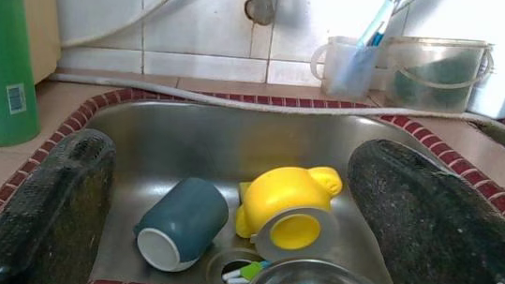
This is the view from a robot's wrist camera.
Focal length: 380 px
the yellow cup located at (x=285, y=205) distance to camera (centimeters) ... 42.3
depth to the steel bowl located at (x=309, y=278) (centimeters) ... 39.1
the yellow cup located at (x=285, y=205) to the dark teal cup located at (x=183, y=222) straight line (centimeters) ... 11.6
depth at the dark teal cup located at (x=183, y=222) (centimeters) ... 40.6
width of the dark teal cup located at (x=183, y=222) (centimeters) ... 7.8
